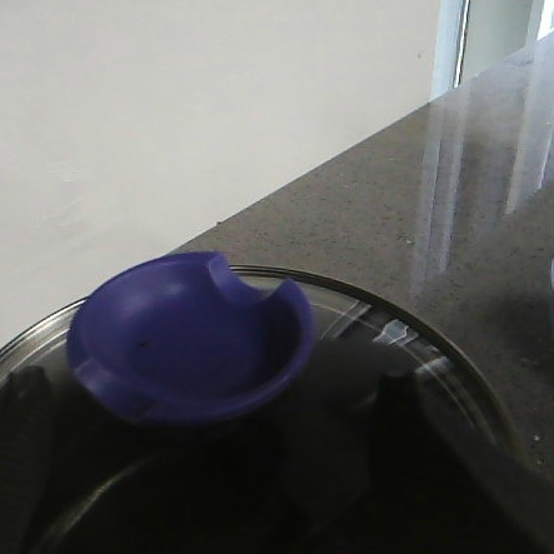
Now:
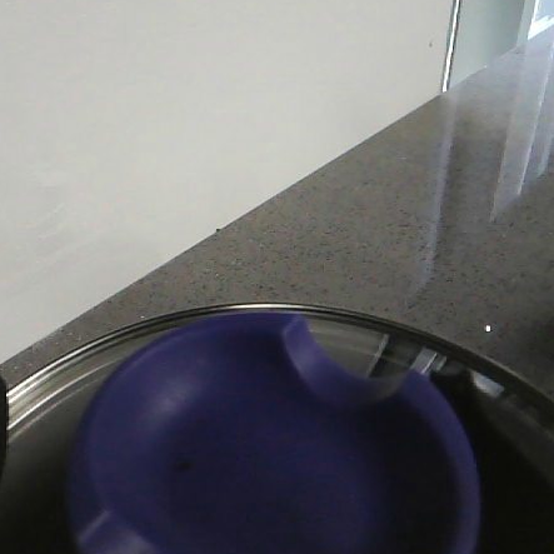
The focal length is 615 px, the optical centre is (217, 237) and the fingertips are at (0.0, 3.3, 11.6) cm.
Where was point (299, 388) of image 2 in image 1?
[218, 297]
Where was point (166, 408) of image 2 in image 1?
[132, 308]
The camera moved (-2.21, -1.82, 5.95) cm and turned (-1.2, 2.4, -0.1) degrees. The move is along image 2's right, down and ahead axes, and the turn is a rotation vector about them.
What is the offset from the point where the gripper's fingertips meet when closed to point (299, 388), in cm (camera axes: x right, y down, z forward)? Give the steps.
Match in image 1: (218, 297)
Lens distortion: small
Corrected for the turn = (218, 297) rotated by (1.2, -2.4, 0.1) degrees = (192, 284)
Shift in x = 192 - 299 = -107 px
Pixels from centre = 192 - 217 = -25 px
Depth = (focal length * move right - pixels from centre * move ahead) / shift = (615 * (-2.21) - (-25) * 5.95) / (-107) = (-1359.15 - (-148.75)) / (-107) = -1210.4 / (-107) = 11.3 cm
Right of the camera = (x - centre x) * depth / focal length = (299 - 217) * 11.3 / 615 = 1.5 cm
Down from the camera = (y - centre y) * depth / focal length = (388 - 237) * 11.3 / 615 = 2.8 cm
From the fingertips = (right, down, depth) - fingertips = (1.5, 2.8, 11.3) - (0.0, 3.3, 11.6) = (1.5, -0.5, -0.3) cm
Would closing now pinch that exact spot? yes
